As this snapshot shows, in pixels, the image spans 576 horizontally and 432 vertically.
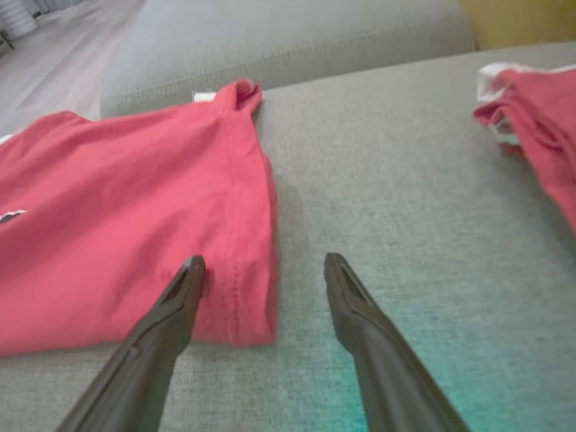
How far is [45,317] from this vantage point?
0.354 ft

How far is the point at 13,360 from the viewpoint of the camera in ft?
0.357

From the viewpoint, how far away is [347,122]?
200 millimetres

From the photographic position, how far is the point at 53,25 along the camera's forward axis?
2.348 m

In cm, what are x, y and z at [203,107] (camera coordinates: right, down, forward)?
(-6.8, -8.6, 23.7)

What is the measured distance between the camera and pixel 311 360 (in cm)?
10.0

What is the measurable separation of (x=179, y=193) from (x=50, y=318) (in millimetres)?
75

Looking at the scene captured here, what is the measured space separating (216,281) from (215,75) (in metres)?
0.365

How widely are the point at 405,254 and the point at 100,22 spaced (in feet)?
9.146

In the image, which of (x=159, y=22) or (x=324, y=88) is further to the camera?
(x=159, y=22)

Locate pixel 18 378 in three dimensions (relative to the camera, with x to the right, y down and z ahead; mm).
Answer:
(-111, 67, 104)

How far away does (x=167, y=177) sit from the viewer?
14.0 cm

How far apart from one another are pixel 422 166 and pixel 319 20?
33.6cm

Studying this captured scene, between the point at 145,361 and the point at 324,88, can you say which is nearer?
the point at 145,361

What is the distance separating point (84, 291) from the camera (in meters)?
0.111

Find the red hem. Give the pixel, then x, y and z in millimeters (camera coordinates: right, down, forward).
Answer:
[86, 228], at (-97, 6, 134)

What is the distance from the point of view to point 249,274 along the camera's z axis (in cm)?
10.2

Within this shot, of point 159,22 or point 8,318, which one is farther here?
point 159,22
